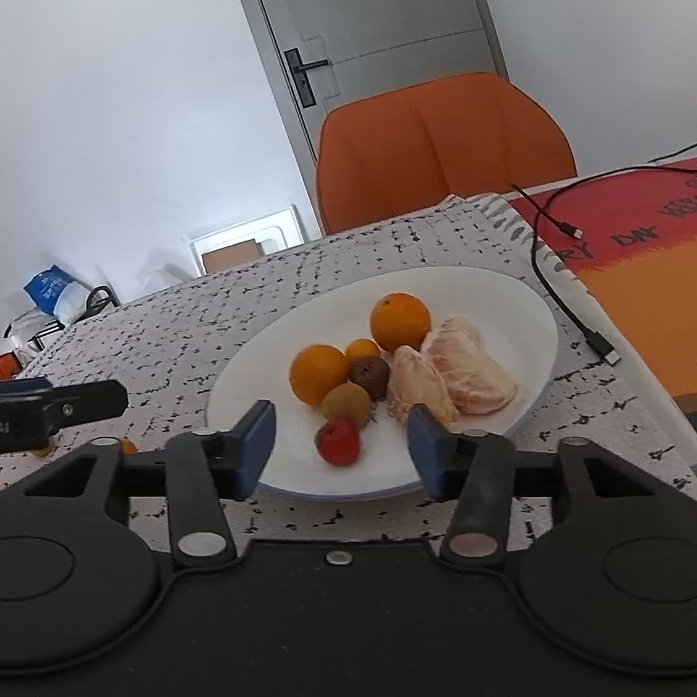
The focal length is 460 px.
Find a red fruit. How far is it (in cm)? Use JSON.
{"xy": [337, 441], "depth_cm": 22.5}
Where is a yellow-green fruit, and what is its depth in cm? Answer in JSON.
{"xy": [348, 402], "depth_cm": 24.5}
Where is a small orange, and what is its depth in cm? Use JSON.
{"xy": [399, 318], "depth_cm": 29.1}
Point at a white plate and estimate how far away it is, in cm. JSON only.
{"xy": [516, 324], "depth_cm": 25.8}
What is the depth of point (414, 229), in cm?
52.1
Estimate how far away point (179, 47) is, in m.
1.518
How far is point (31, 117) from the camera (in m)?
1.593
